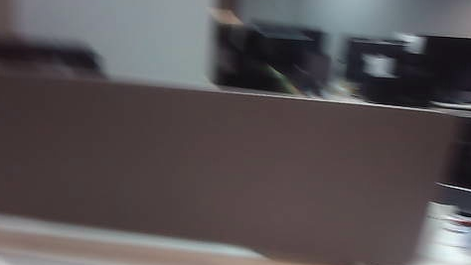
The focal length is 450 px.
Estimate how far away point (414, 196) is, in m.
0.856
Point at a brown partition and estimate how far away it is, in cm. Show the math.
Position in the image: (205, 167)
Endpoints: (208, 241), (222, 91)
Apparent size = sqrt((222 - 208)**2 + (241 - 91)**2) = 151 px
Actual size ~ 31.2 cm
Depth = focal length * actual size / apparent size = 450 * 31.2 / 151 = 93.0 cm
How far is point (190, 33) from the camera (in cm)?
243.9
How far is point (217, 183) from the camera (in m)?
0.889
